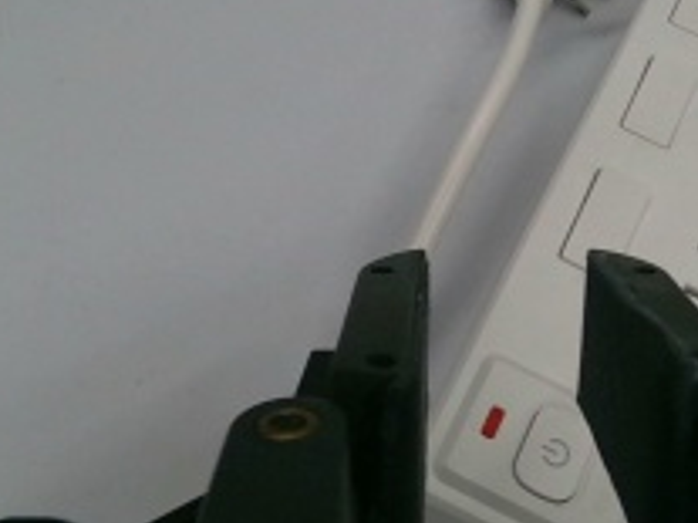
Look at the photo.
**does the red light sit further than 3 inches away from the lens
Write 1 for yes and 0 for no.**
1

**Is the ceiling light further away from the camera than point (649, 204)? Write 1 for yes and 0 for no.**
not in view

